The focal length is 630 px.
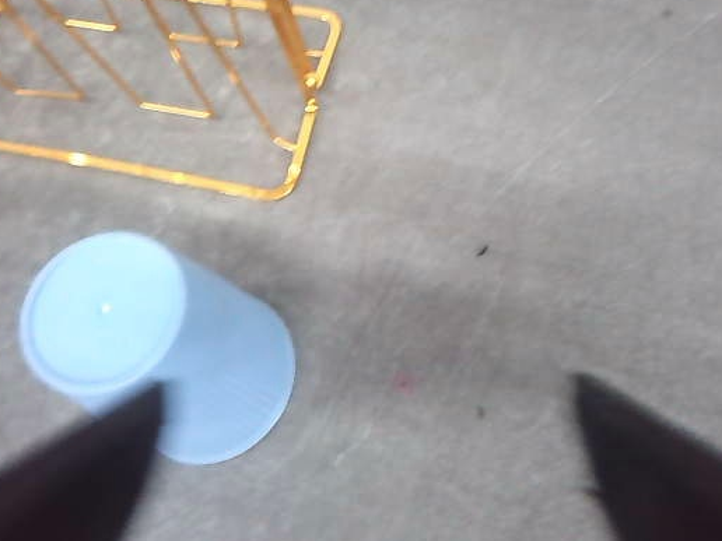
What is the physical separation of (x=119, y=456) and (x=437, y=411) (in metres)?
0.218

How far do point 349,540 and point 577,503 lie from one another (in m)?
0.221

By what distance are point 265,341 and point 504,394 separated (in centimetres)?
11.1

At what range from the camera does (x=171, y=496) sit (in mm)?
81

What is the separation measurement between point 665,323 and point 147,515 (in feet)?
0.900

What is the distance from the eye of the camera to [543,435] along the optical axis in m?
0.283

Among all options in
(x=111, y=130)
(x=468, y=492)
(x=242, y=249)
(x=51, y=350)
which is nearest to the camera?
(x=51, y=350)

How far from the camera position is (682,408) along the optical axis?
281 millimetres

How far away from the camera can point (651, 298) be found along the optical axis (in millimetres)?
299

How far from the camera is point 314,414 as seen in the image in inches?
11.77

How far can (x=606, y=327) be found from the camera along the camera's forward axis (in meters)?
0.297

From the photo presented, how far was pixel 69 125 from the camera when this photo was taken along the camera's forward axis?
1.221 ft

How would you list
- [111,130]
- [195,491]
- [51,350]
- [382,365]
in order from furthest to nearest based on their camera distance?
[111,130] > [382,365] > [51,350] > [195,491]

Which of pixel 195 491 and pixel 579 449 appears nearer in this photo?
pixel 195 491

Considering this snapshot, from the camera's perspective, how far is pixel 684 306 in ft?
0.971

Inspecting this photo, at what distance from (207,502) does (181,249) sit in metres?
0.269

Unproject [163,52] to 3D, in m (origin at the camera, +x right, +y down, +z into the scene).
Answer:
(-0.120, -0.133, 0.384)

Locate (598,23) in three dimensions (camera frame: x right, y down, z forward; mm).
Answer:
(136, -142, 357)

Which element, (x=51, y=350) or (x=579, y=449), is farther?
(x=579, y=449)

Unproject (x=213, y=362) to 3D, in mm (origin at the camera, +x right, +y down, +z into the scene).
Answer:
(-53, 33, 232)

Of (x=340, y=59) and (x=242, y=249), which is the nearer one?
(x=242, y=249)

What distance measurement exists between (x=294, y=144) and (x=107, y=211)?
109mm

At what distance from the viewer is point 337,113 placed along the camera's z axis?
1.164ft
